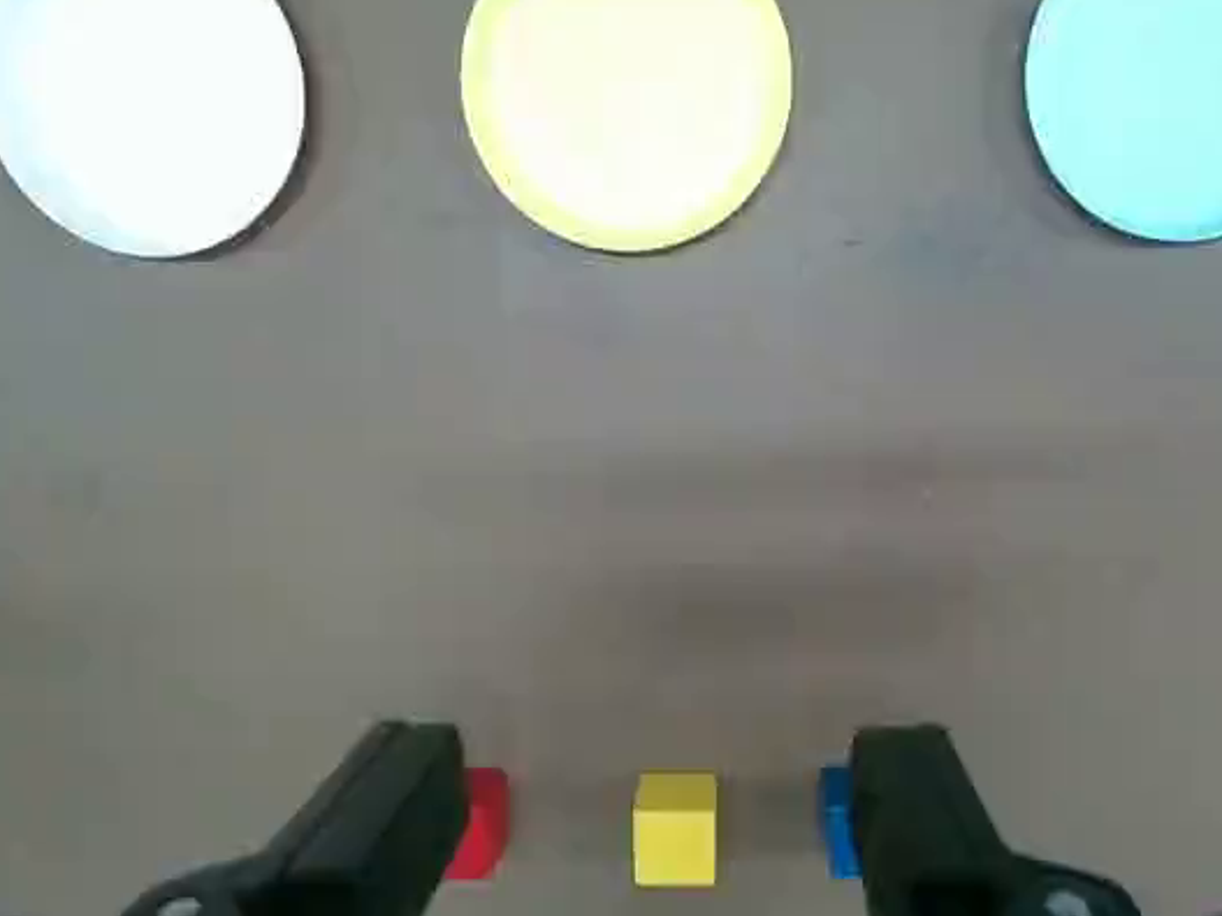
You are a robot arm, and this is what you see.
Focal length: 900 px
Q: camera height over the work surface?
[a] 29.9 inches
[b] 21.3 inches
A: [b]
